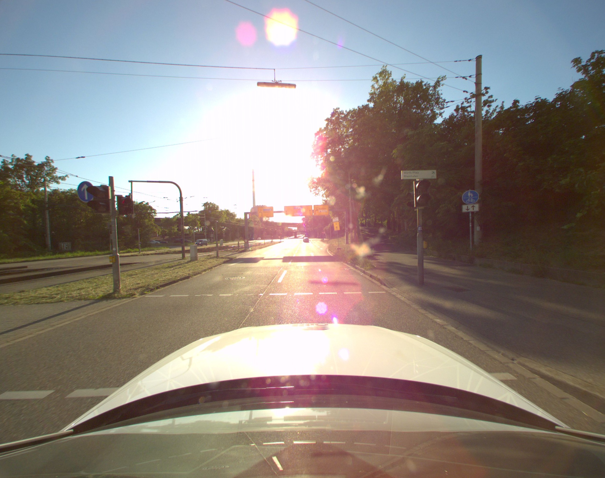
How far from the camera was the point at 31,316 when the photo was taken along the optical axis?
4814 mm

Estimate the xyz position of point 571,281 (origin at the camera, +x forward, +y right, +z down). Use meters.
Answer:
(5.65, 6.61, 1.07)

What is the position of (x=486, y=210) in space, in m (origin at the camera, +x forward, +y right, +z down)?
(10.60, 8.41, -1.24)

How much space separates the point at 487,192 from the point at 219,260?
16679 mm

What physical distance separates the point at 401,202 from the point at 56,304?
46.6 feet

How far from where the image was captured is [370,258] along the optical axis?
13634 mm

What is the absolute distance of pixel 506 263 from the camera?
7660 mm

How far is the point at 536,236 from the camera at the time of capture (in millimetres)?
9306

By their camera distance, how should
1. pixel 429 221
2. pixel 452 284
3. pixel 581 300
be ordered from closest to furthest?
pixel 581 300 → pixel 452 284 → pixel 429 221

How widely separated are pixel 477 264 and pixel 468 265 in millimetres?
326

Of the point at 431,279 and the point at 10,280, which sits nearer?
the point at 431,279

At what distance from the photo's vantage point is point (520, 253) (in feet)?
26.7

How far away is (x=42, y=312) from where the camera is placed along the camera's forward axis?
5058mm

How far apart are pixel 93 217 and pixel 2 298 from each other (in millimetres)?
46554

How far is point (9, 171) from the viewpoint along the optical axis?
103ft

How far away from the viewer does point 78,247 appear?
37.4m

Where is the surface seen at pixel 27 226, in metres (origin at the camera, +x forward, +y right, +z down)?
(32.27, -39.80, -1.56)

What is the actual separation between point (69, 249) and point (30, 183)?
10.5m

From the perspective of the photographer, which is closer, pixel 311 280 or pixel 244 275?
pixel 311 280

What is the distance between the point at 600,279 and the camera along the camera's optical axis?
5.10 m

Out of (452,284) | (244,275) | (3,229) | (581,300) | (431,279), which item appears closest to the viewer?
(581,300)

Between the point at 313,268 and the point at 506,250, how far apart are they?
7.77 metres

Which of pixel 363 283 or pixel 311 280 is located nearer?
pixel 363 283
